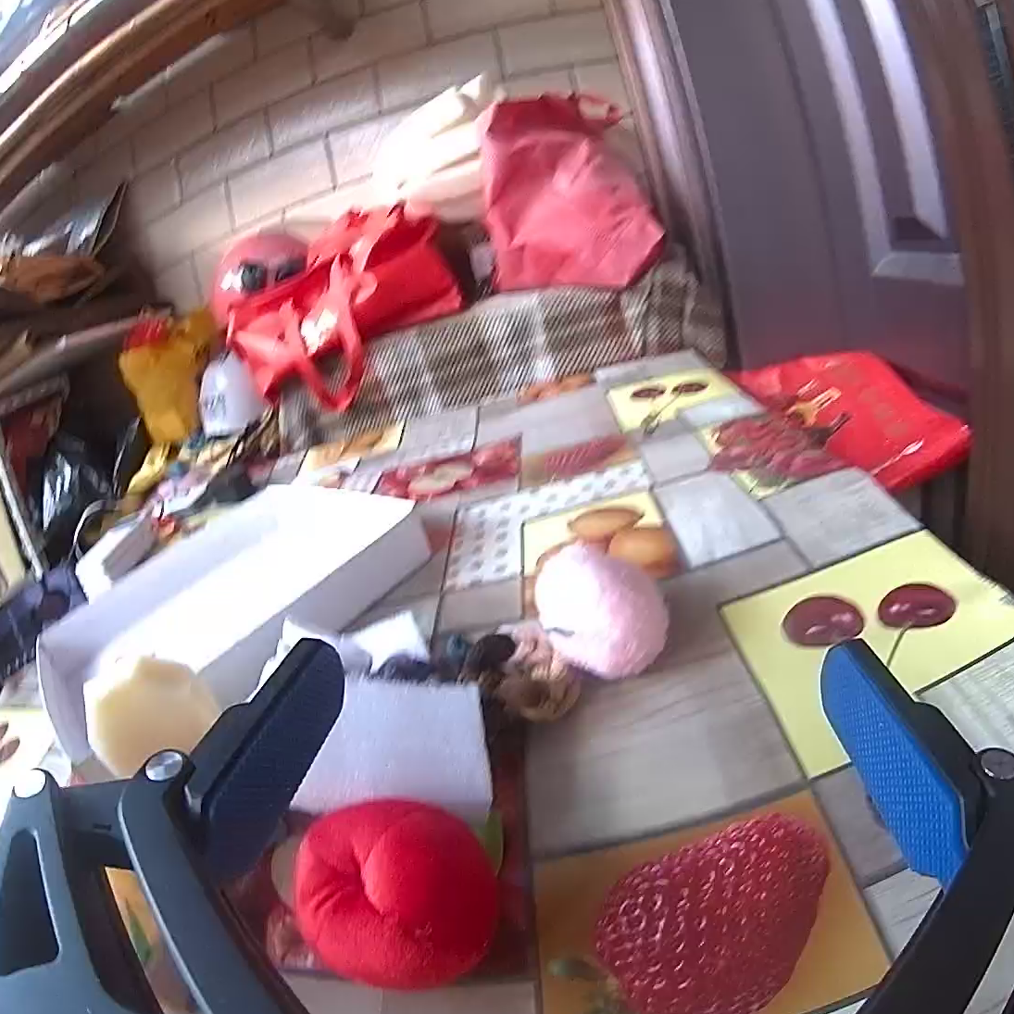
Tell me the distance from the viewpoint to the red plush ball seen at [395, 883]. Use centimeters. 12.3
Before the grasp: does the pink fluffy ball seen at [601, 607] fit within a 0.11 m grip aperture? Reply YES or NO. YES
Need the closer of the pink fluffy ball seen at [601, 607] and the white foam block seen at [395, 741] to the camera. white foam block
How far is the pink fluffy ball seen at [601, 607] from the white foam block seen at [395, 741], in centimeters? 10.0
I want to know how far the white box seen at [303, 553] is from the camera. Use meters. 0.458
